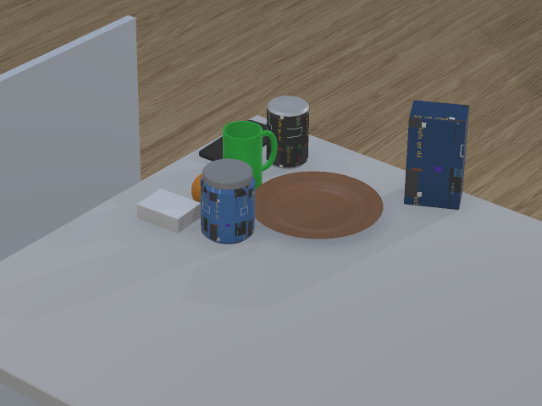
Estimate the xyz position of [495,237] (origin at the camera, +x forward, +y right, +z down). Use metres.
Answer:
(2.774, 0.369, 0.056)

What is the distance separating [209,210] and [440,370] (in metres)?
0.494

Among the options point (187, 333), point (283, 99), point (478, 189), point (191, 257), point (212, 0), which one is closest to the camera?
point (187, 333)

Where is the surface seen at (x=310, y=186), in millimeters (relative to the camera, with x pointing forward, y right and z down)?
(2896, 67, -28)

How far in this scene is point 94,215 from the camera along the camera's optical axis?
2.819 metres

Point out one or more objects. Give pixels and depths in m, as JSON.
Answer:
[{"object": "jar", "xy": [227, 201], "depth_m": 2.698}, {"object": "box", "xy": [168, 211], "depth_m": 2.779}]

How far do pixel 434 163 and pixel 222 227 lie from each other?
0.376m

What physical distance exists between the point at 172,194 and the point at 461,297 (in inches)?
20.78

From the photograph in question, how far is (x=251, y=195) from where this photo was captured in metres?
2.718

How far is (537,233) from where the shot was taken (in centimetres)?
278.7

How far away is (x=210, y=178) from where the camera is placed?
106.11 inches

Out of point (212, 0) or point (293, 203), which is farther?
point (212, 0)

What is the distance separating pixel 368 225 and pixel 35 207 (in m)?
0.745

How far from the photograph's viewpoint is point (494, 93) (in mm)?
4700

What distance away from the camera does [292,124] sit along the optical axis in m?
2.917

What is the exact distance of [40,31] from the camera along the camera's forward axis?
197.52 inches

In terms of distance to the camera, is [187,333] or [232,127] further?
[232,127]

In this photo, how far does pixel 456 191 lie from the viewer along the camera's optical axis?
2.831 meters
